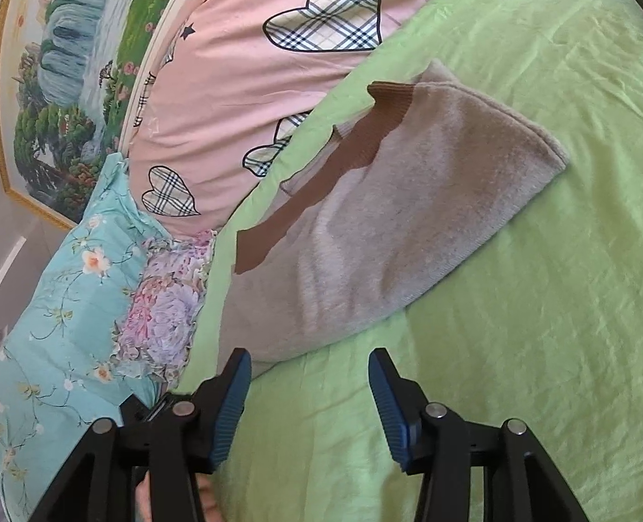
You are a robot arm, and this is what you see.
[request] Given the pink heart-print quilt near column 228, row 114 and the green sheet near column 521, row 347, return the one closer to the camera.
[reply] the green sheet
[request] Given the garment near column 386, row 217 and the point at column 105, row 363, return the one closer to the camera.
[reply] the garment near column 386, row 217
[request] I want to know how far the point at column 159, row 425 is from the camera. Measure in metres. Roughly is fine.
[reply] 0.06 metres
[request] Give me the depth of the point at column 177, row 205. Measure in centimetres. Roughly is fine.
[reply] 71 centimetres
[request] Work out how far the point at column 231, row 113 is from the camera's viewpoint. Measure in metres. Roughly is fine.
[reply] 0.51 metres
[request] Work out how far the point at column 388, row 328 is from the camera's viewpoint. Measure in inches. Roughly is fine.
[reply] 8 inches
